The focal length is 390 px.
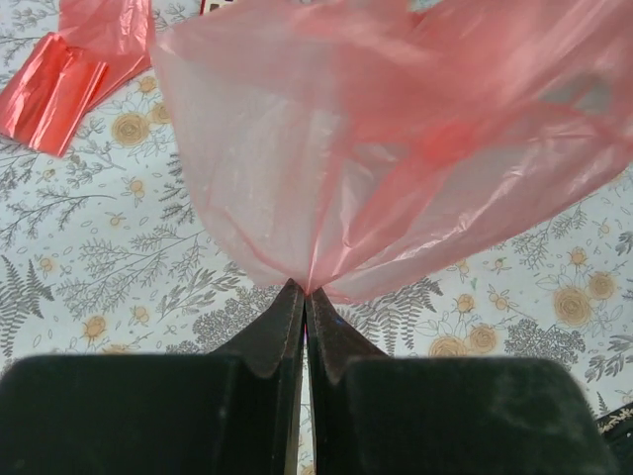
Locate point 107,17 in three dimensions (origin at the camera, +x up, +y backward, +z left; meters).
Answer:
(0.250, -0.428, 0.225)

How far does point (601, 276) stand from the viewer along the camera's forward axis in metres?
0.414

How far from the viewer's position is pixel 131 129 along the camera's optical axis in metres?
0.419

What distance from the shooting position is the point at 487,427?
3.0 centimetres

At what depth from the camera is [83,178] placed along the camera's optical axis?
405mm

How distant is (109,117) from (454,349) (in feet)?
1.447

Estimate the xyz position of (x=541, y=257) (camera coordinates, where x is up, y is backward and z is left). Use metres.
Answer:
(-0.018, -0.415, -0.251)

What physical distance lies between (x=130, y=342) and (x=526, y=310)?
0.404 meters

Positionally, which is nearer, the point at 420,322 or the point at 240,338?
the point at 240,338

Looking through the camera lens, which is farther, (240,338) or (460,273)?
(460,273)

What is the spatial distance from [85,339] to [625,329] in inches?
21.76

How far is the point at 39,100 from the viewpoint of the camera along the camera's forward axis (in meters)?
0.403

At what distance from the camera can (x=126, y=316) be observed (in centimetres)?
38.0

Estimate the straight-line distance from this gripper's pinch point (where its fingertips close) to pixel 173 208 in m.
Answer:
0.295

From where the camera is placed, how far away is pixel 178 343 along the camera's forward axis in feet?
1.240

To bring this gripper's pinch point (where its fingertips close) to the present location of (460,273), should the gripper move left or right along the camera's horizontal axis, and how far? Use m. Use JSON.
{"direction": "right", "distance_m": 0.161}

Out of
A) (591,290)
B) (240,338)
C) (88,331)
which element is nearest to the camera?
(240,338)

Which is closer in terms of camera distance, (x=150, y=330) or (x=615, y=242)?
(x=150, y=330)

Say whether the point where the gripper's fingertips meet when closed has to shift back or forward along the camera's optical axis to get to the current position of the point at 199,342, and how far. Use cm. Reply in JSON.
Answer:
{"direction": "forward", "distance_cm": 23.0}

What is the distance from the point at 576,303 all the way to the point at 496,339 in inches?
3.90

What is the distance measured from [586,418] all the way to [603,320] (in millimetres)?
478

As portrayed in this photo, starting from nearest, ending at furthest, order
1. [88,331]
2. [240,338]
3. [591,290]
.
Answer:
[240,338] < [88,331] < [591,290]

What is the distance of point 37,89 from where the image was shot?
0.402 meters

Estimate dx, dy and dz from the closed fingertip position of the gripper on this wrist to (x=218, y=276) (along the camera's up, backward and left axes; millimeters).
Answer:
(-18, -243, 90)

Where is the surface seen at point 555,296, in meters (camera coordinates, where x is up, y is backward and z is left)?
(-0.059, -0.407, -0.262)

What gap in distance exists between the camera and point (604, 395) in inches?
15.35

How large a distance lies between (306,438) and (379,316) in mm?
291
